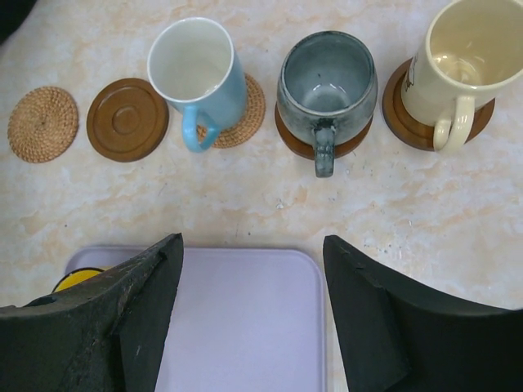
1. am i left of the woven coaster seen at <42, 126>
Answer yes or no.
no
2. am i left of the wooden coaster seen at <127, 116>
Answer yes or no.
no
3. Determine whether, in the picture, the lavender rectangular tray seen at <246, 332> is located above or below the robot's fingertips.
In the picture, the lavender rectangular tray seen at <246, 332> is below the robot's fingertips.
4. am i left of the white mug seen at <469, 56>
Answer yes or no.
yes
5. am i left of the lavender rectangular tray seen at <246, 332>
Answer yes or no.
no
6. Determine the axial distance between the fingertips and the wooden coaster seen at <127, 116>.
Roughly 261 mm ahead of the tips.
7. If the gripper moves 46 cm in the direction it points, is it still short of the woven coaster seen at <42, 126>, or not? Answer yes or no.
no
